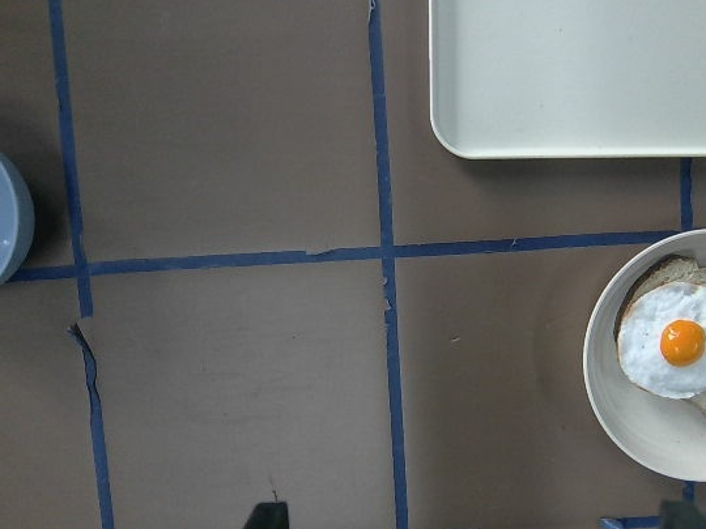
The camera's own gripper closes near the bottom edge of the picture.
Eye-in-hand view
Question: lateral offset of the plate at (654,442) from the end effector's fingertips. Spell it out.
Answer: right by seven inches

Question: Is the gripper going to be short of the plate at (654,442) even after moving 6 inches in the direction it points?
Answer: yes

